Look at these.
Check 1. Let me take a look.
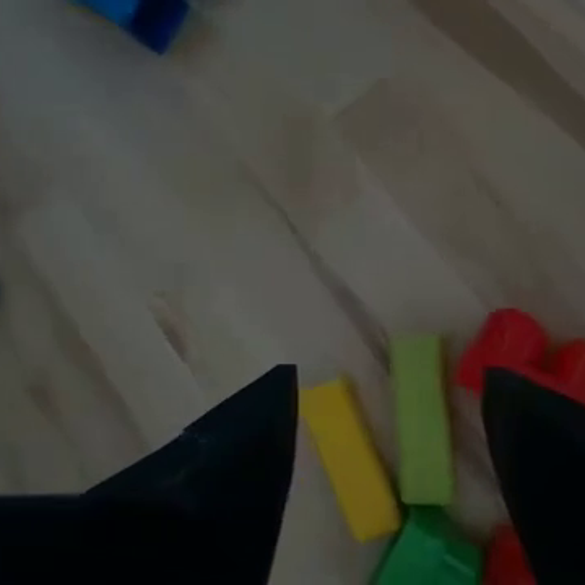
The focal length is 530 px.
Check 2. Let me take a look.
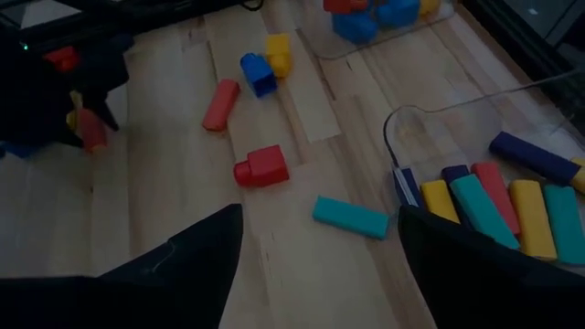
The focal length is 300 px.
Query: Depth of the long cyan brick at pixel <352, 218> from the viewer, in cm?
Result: 30.4 centimetres.
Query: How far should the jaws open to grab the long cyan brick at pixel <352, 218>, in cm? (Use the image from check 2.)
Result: 2.6 centimetres.
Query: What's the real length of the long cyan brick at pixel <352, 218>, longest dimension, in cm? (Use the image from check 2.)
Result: 7.6 centimetres.
